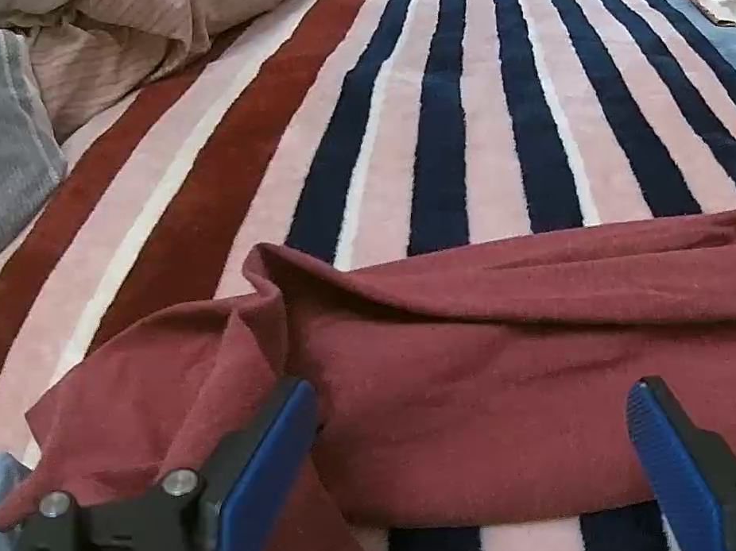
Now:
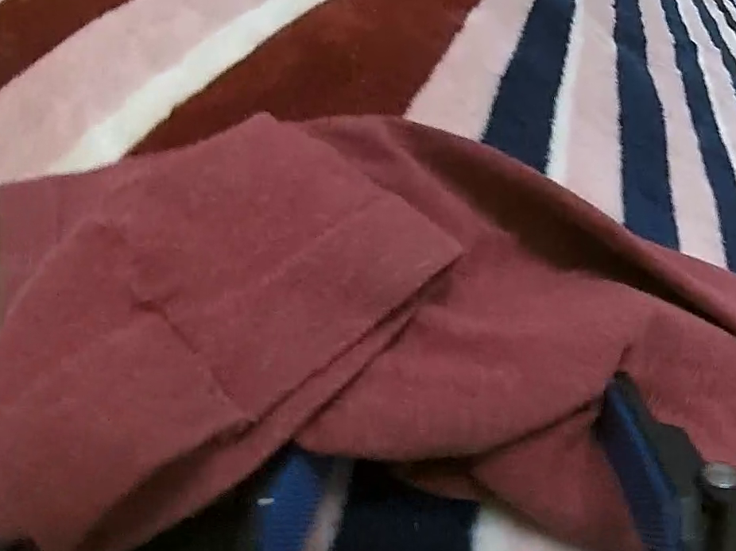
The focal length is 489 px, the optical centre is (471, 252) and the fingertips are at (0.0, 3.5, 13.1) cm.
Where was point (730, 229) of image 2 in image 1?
[543, 189]
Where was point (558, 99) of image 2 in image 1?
[355, 169]
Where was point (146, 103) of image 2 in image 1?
[87, 323]
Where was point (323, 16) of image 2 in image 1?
[176, 206]
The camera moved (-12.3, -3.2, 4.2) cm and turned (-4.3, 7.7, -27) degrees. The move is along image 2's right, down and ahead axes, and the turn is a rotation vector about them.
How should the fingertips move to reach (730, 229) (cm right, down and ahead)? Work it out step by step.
Same point in image 1: (543, 189)
Lens distortion: too large to triangulate
Estimated depth ≈ 24.5 cm
Right of the camera ≈ 14.4 cm
Down from the camera ≈ -1.3 cm
Offset = (right, down, depth) − fingertips = (14.4, -1.3, 24.5) − (0.0, 3.5, 13.1) = (14.4, -4.8, 11.4) cm
Between the fingers? no
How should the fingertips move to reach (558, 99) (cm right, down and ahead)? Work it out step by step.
Same point in image 1: (355, 169)
Lens distortion: small
Without the rotation = (355, 169) rotated by (4.3, -7.7, 27) degrees = (345, 66)
Parallax in x = 345 − 558 = -213 px
Pixels from centre = 345 − 471 = -126 px
Depth = (focal length × move right − pixels from centre × move ahead) ÷ parallax = (489 × (-12.3) − (-126) × 4.2) ÷ (-213) = (-6014.7 − (-529.2)) ÷ (-213) = -5485.5 ÷ (-213) = 25.8 cm
Right of the camera ≈ 4.8 cm
Down from the camera ≈ -8.4 cm
Offset = (right, down, depth) − fingertips = (4.8, -8.4, 25.8) − (0.0, 3.5, 13.1) = (4.8, -11.9, 12.7) cm
Between the fingers? no
